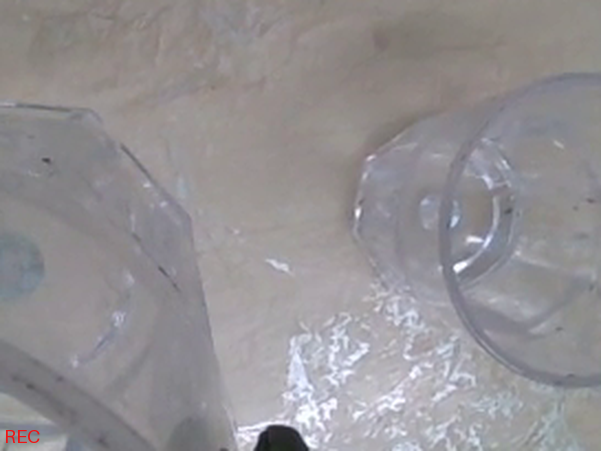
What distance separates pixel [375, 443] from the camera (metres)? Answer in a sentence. It's roughly 0.320m from the lens.
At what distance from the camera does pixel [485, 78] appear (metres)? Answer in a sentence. Its depth is about 0.323m.
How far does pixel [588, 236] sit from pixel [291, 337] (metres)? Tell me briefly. About 0.109m.
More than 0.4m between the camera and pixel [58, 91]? No.
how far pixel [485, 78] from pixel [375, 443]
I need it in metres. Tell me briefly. Around 0.140m, point to point.
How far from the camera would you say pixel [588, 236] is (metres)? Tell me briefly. Around 0.307m.
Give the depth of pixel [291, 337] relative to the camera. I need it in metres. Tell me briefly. Looks like 0.308m.
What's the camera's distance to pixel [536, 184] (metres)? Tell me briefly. Somewhere near 0.329m.
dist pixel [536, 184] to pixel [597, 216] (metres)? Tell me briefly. About 0.033m apart.
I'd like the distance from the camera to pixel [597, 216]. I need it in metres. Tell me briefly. Approximately 0.302m.
